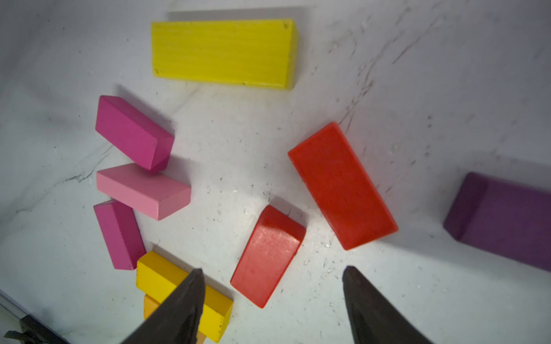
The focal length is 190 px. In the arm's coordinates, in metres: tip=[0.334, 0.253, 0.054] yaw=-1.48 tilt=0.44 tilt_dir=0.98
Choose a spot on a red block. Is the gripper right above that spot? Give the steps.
Red block: at (268, 256)
Going straight down, the gripper lands at: (286, 252)
Offset right in the picture ≈ -0.011 m
Offset up in the picture ≈ -0.005 m
Picture right, in the arm's axes = (cos(yaw), sin(yaw)) = (cos(-1.48), sin(-1.48)) = (0.091, -0.996)
Picture up, in the arm's axes = (-sin(yaw), cos(yaw)) = (0.996, 0.091)
Move = offset right × picture right + offset up × picture up = -0.011 × (0.091, -0.996) + (-0.005) × (0.996, 0.091) = (-0.006, 0.011) m
Goal = tip + move = (0.334, 0.253) + (-0.006, 0.011) = (0.328, 0.264) m
Distance to move = √((-0.006)² + 0.011²) = 0.013 m
Lined up (within 0.02 m)? 0.013 < 0.02, so yes
